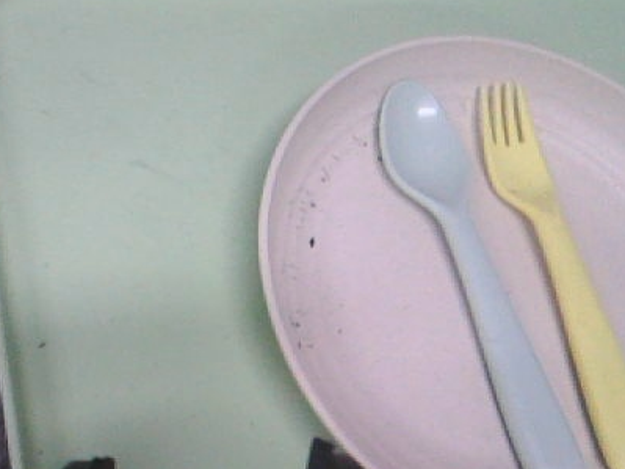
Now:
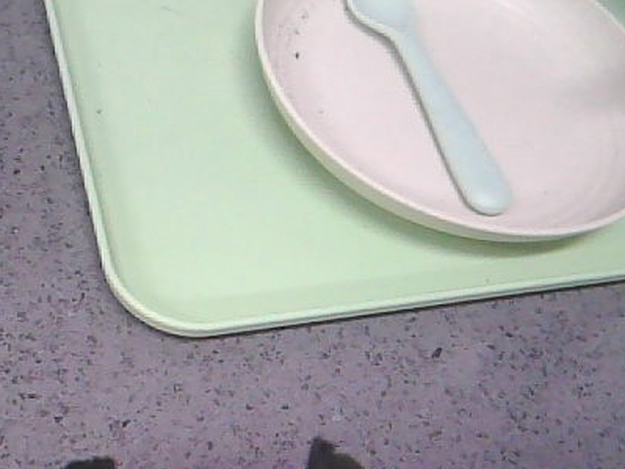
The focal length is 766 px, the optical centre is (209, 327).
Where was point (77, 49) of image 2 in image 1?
[16, 238]
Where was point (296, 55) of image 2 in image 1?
[310, 242]
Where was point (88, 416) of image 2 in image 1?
out of view
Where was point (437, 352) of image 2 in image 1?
out of view
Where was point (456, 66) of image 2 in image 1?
[516, 246]
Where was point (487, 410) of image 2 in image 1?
out of view
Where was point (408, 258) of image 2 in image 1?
out of view
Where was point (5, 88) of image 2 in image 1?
out of view
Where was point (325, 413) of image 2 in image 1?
out of view
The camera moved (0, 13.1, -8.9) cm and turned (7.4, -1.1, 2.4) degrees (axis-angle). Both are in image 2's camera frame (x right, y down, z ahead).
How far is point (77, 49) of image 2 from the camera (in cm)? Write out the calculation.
Same point in image 1: (16, 238)
Lens distortion: small
With the camera's turn undone = (16, 238) rotated by (-7.4, 1.1, -2.4) degrees = (31, 345)
Shift in y = 345 - 49 = 296 px
Pixels from centre = 345 - 327 = 18 px
Depth = (focal length * move down - pixels from centre * move ahead) / shift = (766 * 13.1 - 18 * (-8.9)) / 296 = (10034.6 - (-160.2)) / 296 = 10194.8 / 296 = 34.4 cm
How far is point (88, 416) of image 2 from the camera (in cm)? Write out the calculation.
Same point in image 1: out of view, so can't triangulate
Depth by eye ≈ 26.5 cm
